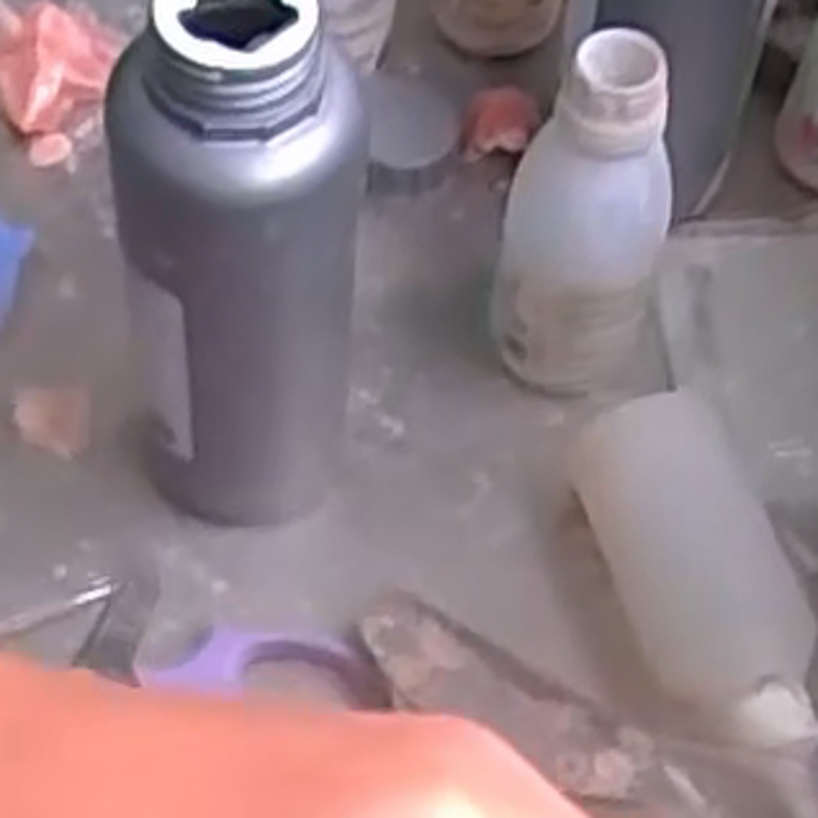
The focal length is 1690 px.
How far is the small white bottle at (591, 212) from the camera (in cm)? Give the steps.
Opposite edges: (633, 29), (544, 392)
True size ~ 11.8 cm
Apparent size = sqrt((633 - 544)**2 + (392 - 29)**2) = 374 px
Distance = focal length * true size / apparent size = 1690 * 11.8 / 374 = 53.3 cm
